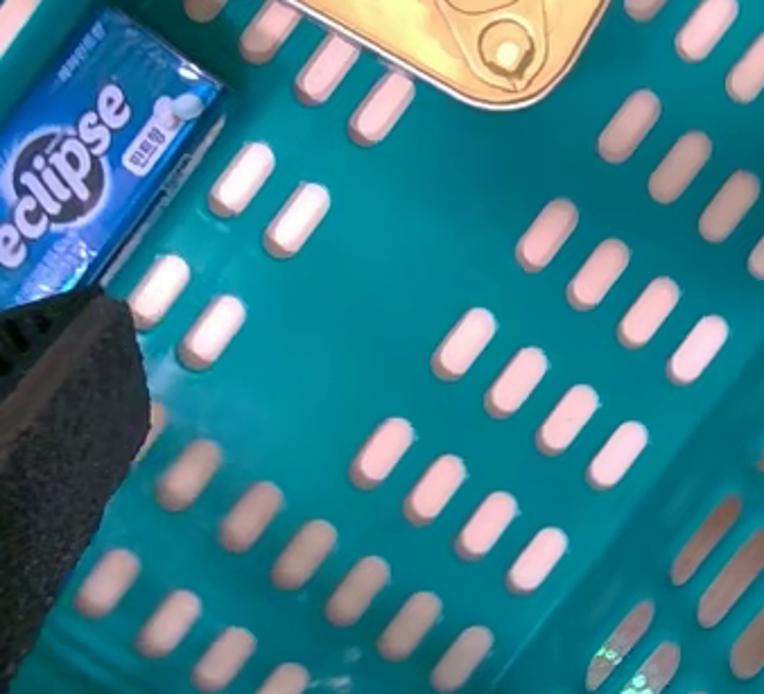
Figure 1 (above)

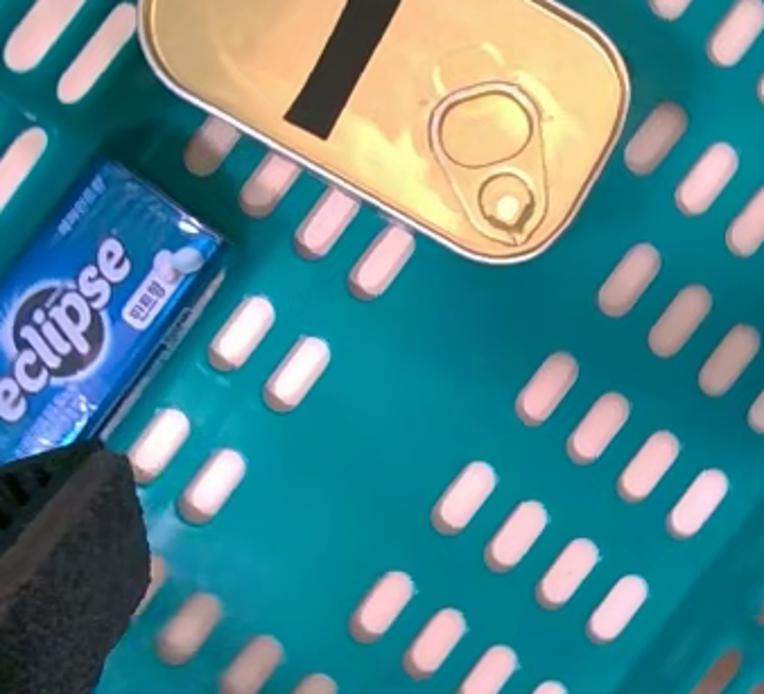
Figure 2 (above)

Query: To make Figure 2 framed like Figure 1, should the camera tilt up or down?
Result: down
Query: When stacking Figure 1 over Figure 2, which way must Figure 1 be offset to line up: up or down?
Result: down
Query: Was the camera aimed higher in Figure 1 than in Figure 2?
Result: no
